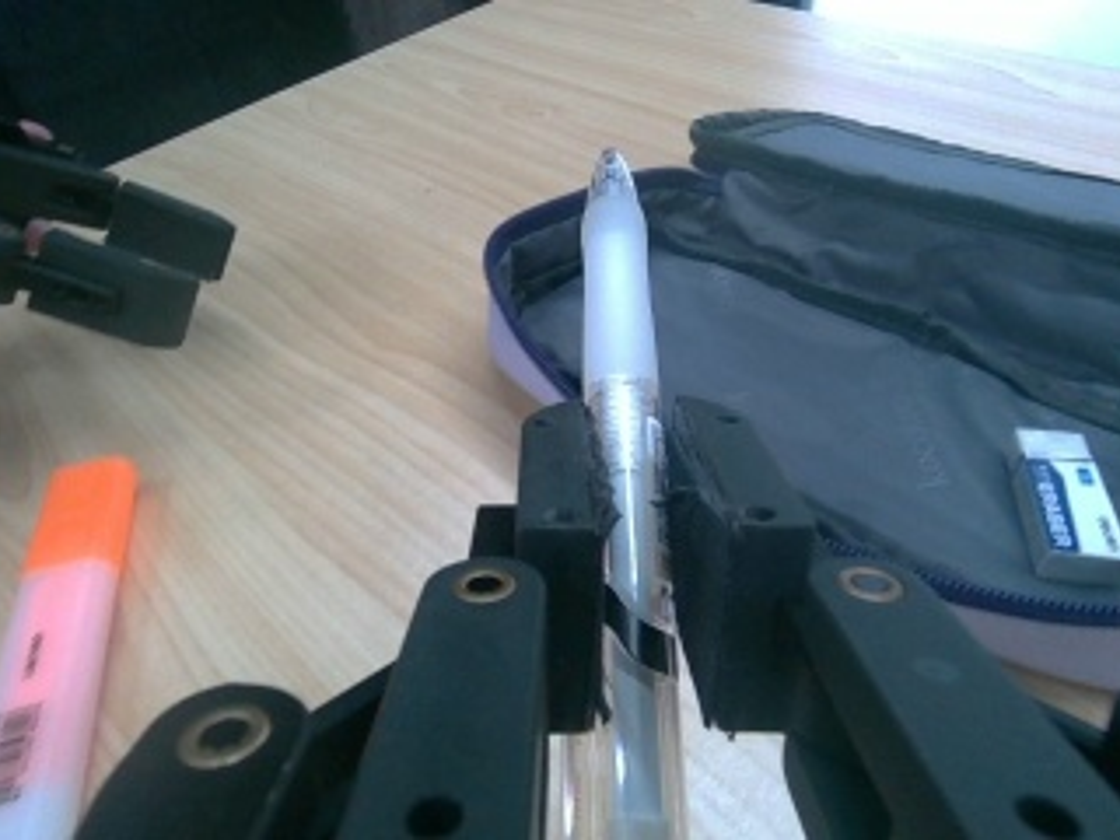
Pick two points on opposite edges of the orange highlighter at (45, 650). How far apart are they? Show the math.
Real size ≈ 2.6 cm
Endpoints: (4, 640), (102, 665)
Apparent size = √((102 - 4)² + (665 - 640)²) = 101 px
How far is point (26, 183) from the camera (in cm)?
25.3
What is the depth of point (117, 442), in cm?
26.5
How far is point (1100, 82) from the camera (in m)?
0.381
